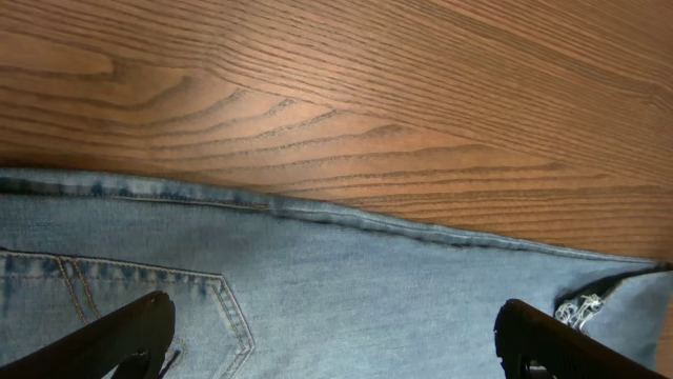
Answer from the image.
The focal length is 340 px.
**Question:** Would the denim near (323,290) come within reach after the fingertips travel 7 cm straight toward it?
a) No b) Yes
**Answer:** a

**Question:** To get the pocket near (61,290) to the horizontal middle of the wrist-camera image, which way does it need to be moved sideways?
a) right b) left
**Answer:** a

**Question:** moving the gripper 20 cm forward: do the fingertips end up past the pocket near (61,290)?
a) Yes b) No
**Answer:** a

